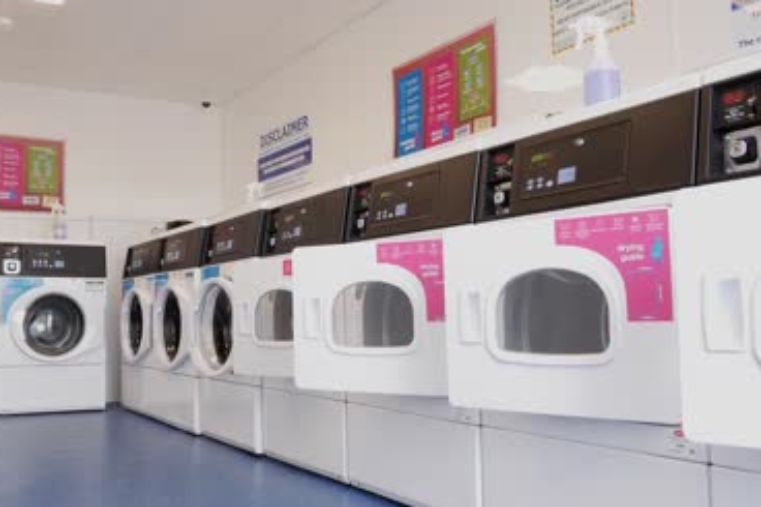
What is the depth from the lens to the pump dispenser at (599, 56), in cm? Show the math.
Edges: (590, 15), (603, 102)
True span parallel to the image plane ~ 21.7 cm
Apparent span = sqrt((603 - 590)**2 + (102 - 15)**2) = 88 px
Focal length ~ 760 px
Depth = focal length * true span / apparent span = 760 * 21.7 / 88 = 187.4 cm
